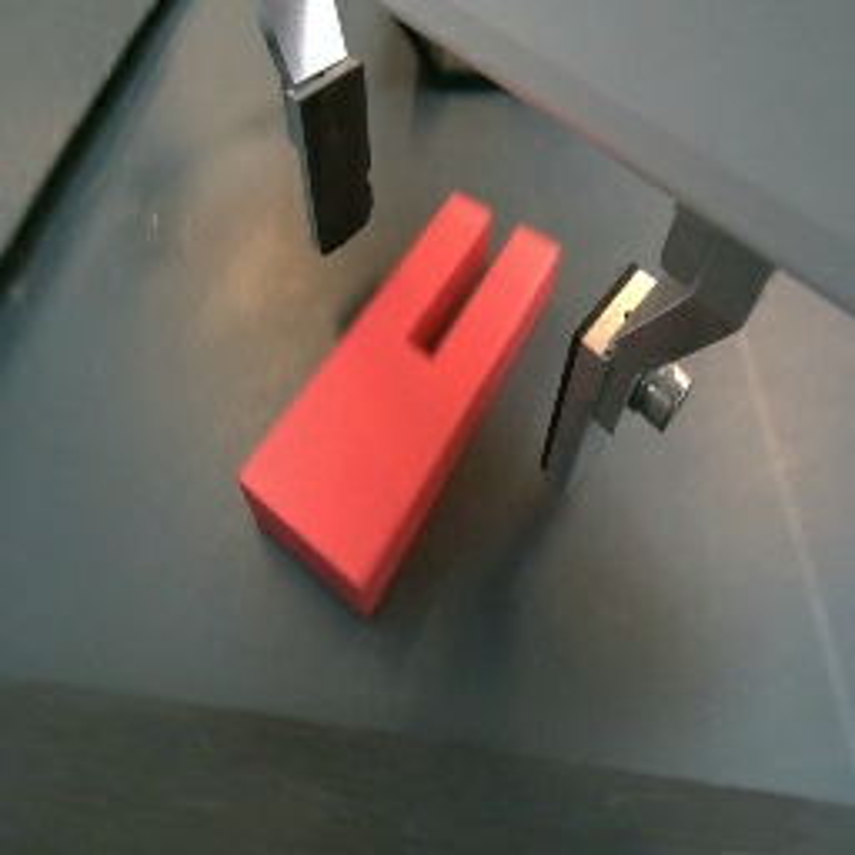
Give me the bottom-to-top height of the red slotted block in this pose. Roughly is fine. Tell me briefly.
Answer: It stands 16 millimetres high.
